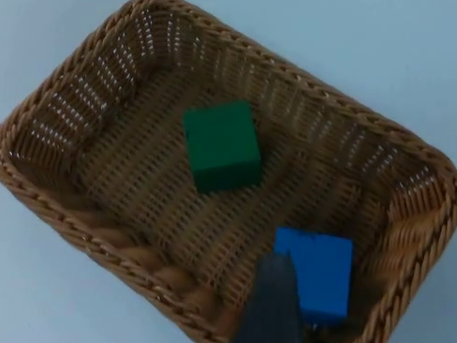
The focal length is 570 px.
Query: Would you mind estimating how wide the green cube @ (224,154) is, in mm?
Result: 49 millimetres
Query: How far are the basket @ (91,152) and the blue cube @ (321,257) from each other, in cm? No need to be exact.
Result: 20 centimetres
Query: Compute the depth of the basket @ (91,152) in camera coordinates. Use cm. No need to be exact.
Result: 46 centimetres
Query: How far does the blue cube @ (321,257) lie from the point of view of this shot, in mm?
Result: 363 millimetres
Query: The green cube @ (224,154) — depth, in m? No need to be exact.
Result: 0.40 metres
